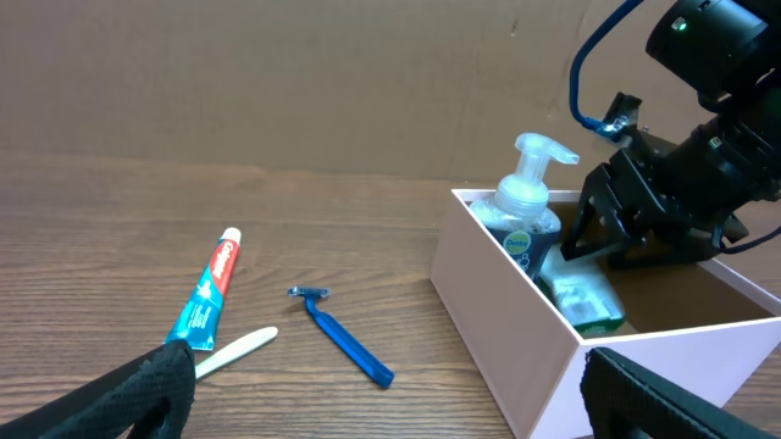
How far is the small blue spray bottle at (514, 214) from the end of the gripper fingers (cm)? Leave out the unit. 25.5
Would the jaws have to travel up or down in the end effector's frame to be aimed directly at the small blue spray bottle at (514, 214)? down
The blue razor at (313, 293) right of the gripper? no
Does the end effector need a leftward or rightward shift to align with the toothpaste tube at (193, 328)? left
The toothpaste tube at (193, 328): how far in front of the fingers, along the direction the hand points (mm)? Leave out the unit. 157
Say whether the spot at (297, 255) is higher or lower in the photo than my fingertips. higher
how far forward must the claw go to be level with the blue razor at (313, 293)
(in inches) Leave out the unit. 8.5
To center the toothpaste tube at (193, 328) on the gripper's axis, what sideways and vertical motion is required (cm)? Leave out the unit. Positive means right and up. (-14.8, -12.9)
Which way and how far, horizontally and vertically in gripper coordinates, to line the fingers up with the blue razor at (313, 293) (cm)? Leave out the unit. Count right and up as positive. (-7.0, -14.0)
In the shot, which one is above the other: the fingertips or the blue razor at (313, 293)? the blue razor at (313, 293)
